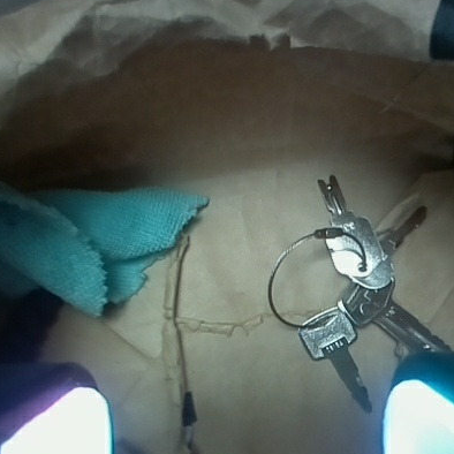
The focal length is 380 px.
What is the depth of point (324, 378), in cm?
17.4
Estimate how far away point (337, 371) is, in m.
0.175
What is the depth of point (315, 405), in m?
0.172
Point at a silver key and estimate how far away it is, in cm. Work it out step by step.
Location: (376, 275)
Edges: (318, 183), (376, 288)
Span in pixels = sqrt((376 - 318)^2 + (288 - 183)^2) = 120 px
Real span ≈ 5.7 cm
Distance = focal length * real span / span in pixels = 380 * 5.7 / 120 = 18.1 cm
